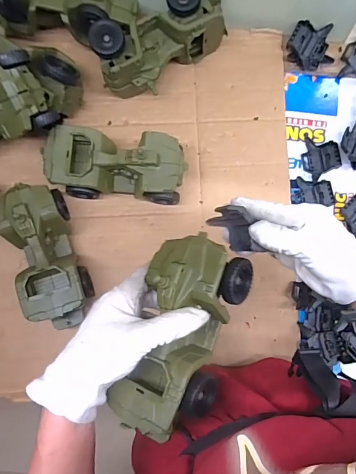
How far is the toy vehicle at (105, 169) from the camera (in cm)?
50.4
